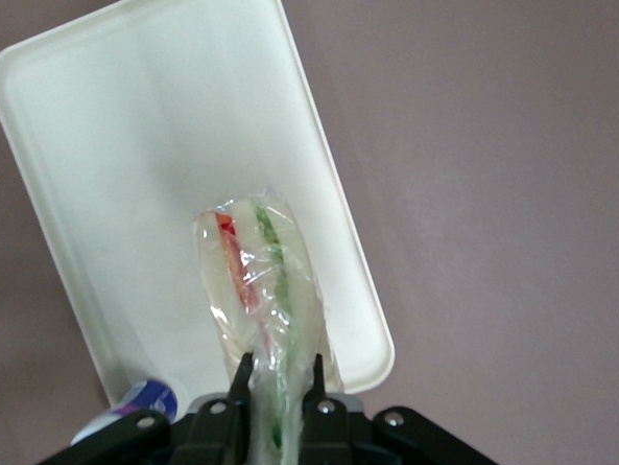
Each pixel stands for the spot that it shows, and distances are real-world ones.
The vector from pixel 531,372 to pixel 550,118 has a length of 0.218 m.
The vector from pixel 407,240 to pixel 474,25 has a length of 0.184 m.
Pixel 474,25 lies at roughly 0.325 m from the camera.
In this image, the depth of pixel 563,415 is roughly 0.353 m.
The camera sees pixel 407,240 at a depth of 0.347 m.
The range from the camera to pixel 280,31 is 0.337 m.
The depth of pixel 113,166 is 0.360 m.
